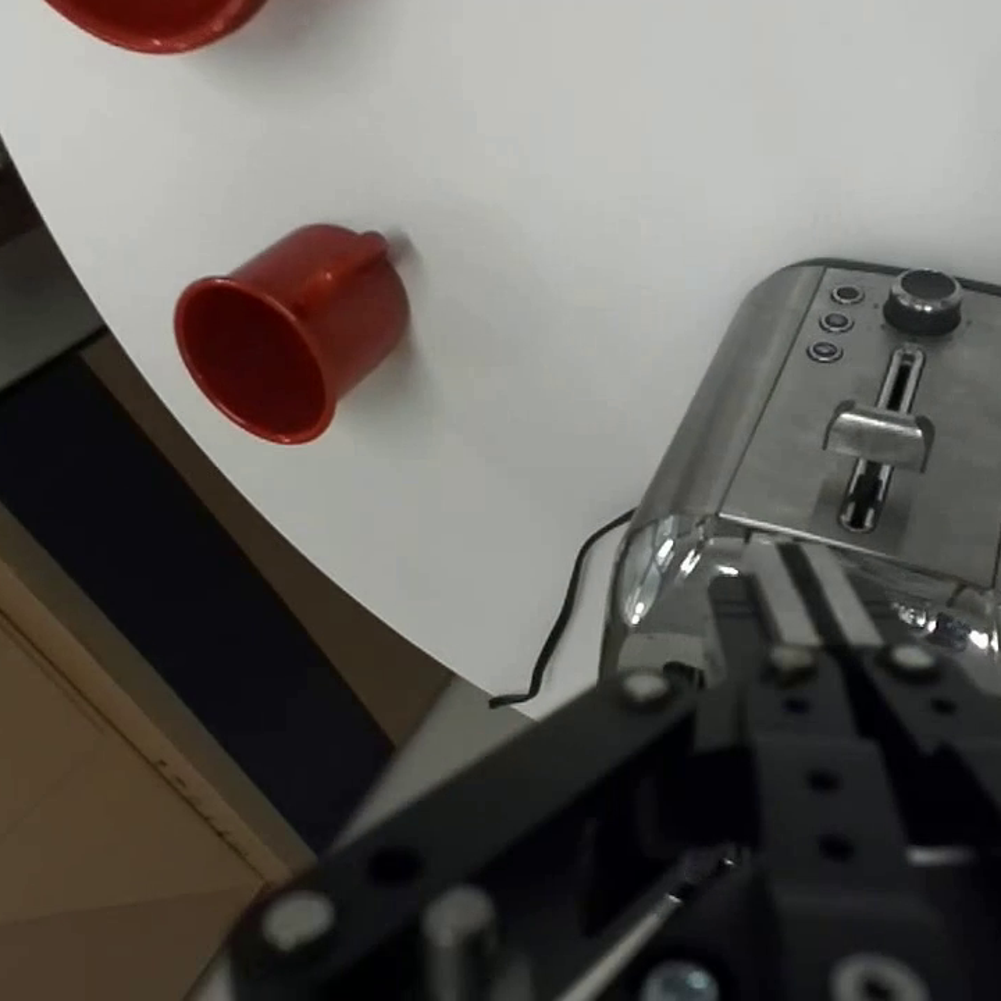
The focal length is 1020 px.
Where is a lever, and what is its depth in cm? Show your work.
Position in the image: (879, 438)
Opposite edges: (829, 424), (930, 445)
Span in pixels = √((930 − 829)² + (445 − 424)²) = 103 px
Physical span ≈ 3.0 cm
Depth = focal length × physical span / span in pixels = 1020 × 3.0 / 103 = 29.7 cm
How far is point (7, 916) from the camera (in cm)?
92.0
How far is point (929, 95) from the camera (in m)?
0.376
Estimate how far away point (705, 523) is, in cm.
33.0
